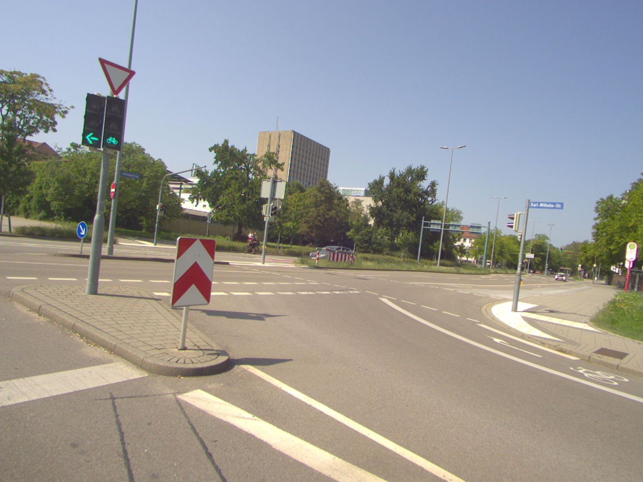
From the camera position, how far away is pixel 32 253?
13844 mm

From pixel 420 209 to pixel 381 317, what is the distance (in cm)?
7121

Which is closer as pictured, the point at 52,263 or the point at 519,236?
the point at 52,263

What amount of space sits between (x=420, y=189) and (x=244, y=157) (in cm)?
4259

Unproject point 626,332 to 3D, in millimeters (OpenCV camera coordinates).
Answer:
(8120, 2350, 10327)

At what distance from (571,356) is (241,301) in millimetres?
6986

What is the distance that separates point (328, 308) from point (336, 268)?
49.7 ft

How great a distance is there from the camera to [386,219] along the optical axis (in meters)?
79.6

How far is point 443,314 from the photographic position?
1066 centimetres

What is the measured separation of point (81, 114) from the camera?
6490 millimetres

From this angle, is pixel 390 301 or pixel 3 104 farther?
pixel 3 104

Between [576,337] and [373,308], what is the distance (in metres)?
5.05

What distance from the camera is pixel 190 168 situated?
91.5ft

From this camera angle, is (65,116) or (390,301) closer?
(390,301)

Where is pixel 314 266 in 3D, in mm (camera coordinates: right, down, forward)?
(-431, 1415, 23213)

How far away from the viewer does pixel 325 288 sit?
12613mm

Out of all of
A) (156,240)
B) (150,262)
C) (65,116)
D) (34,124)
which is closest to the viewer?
(150,262)

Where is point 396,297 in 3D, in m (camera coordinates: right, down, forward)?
(2.40, 1.74, 12.56)

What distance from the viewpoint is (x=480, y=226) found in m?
62.9

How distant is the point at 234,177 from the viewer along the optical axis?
155ft

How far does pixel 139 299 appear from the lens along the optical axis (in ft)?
22.5

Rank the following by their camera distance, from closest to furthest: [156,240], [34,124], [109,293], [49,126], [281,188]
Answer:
[109,293]
[281,188]
[156,240]
[49,126]
[34,124]

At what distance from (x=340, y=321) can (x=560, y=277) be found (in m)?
79.3
